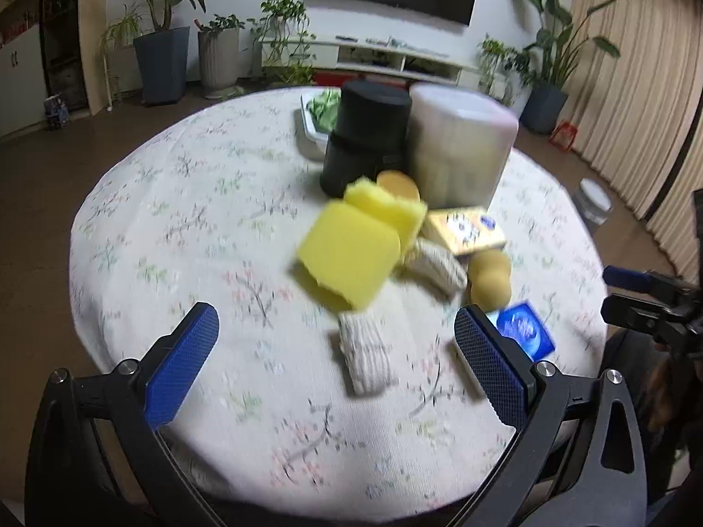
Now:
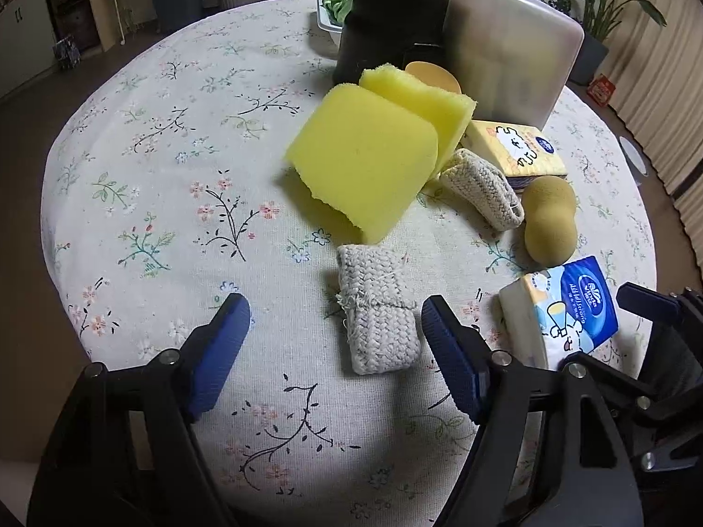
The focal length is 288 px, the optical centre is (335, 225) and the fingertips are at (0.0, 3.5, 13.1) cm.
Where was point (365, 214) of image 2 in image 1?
[355, 293]
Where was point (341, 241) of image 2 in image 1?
[339, 309]
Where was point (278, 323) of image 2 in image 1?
[301, 367]
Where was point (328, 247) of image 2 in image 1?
[329, 314]
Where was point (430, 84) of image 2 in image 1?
[395, 193]
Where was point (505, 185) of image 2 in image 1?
[452, 263]
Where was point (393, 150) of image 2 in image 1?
[370, 250]
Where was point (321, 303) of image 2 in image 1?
[329, 352]
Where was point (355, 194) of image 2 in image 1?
[347, 281]
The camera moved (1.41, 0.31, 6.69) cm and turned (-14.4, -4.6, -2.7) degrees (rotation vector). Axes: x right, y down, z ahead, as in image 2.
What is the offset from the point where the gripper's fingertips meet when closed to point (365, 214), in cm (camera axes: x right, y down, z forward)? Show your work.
Match in image 1: (355, 293)
Lens distortion: too large to triangulate
Estimated depth ≈ 12.4 cm
Right of the camera = (x - centre x) × depth / focal length = (365 - 335) × 12.4 / 288 = 1.3 cm
Down from the camera = (y - centre y) × depth / focal length = (214 - 225) × 12.4 / 288 = -0.5 cm
Offset = (right, down, depth) - fingertips = (1.3, -0.5, 12.4) - (0.0, 3.5, 13.1) = (1.3, -4.0, -0.7) cm
Is that point where the fingertips would close? no
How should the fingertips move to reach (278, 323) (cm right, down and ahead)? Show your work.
Match in image 1: (301, 367)
Lens distortion: small
Without the rotation = (301, 367) rotated by (14.4, 4.6, 2.7) degrees = (322, 284)
Disparity in x = 322 - 278 = 44 px
Pixels from centre = 322 - 335 = -13 px
Depth = (focal length × move right - pixels from centre × move ahead) / disparity = (288 × 1.41 - (-13) × 6.69) / 44 = (406.08 - (-86.97)) / 44 = 493.05 / 44 = 11.2 cm
Right of the camera ≈ -2.3 cm
Down from the camera ≈ 4.0 cm
Offset = (right, down, depth) - fingertips = (-2.3, 4.0, 11.2) - (0.0, 3.5, 13.1) = (-2.3, 0.5, -1.9) cm
Is that point where the fingertips would close? maybe
